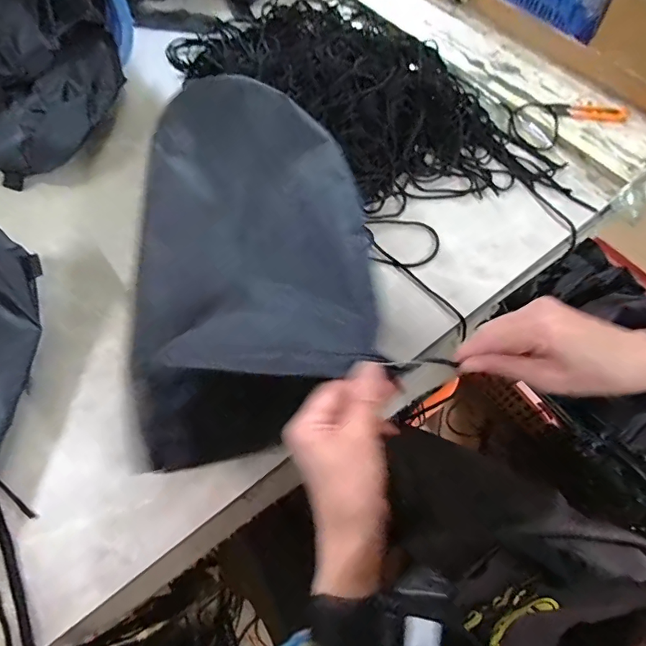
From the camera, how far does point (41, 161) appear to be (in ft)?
1.75

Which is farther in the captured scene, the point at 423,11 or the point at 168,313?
the point at 423,11

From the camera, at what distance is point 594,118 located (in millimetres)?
551

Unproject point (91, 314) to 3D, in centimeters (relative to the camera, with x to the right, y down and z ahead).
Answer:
(-25.4, -0.9, 47.7)

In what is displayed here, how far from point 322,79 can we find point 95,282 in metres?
0.36

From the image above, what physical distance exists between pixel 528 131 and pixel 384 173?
203 millimetres

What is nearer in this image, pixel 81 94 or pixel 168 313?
pixel 168 313

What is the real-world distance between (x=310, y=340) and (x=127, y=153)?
0.40m

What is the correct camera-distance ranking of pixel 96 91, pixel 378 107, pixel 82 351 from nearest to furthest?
1. pixel 82 351
2. pixel 378 107
3. pixel 96 91

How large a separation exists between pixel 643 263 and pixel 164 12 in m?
1.79

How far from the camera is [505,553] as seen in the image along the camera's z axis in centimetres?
43.9

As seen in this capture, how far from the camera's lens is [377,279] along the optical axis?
482 mm

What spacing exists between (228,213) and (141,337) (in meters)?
0.16

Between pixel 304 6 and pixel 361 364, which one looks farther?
pixel 304 6

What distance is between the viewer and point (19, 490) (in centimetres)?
40.5

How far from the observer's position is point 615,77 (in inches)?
21.63

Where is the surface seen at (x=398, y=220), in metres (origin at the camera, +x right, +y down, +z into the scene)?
(0.090, -0.122, 0.517)

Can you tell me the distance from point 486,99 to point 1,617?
29.97 inches

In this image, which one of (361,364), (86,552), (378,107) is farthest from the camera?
(378,107)

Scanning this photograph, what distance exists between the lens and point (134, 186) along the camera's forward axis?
53.9 centimetres

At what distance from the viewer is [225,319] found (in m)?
0.38

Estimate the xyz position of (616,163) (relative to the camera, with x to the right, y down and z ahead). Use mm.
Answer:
(353, -192, 521)

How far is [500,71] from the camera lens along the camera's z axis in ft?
1.96
